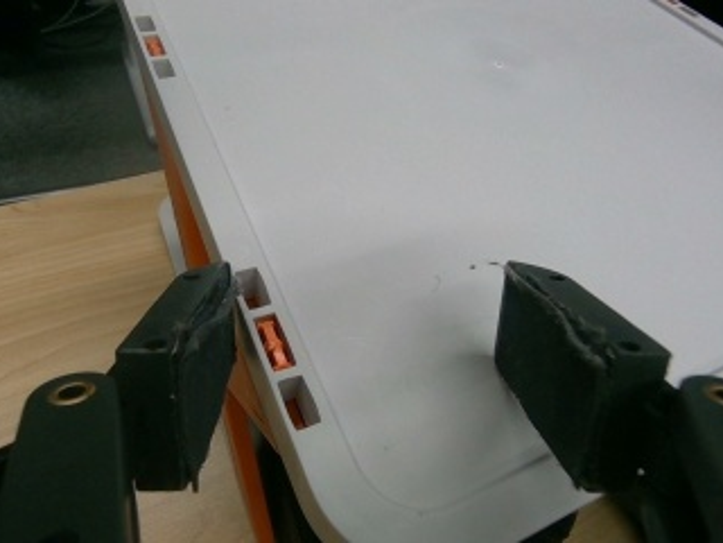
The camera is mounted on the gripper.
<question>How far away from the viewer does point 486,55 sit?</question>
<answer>~229 millimetres</answer>
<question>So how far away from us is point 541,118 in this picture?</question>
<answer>~210 millimetres</answer>
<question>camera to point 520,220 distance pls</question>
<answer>~175 millimetres</answer>
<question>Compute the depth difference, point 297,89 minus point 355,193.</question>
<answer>~26 millimetres</answer>
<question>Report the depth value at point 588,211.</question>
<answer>~183 millimetres</answer>
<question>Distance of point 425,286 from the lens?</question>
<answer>~146 millimetres</answer>
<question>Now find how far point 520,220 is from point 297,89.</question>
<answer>~101 millimetres</answer>
